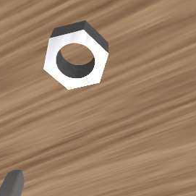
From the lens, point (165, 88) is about 8.6cm away.
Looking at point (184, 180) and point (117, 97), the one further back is point (184, 180).
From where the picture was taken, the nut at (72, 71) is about 7.8cm away.
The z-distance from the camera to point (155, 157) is 10.3cm.
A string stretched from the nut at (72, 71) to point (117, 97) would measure 1.9cm.
